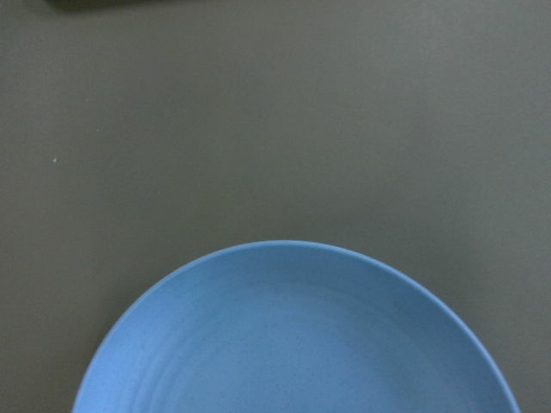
| point column 274, row 319 camera distance | 212 millimeters |
| depth at point column 433, row 171 | 218 millimeters |
| point column 301, row 323 range from camera | 210 millimeters |
| point column 257, row 138 depth (from camera) | 236 millimeters |
| sensor-to-point column 14, row 314 distance | 240 millimeters |
| point column 329, row 286 camera depth | 205 millimeters |
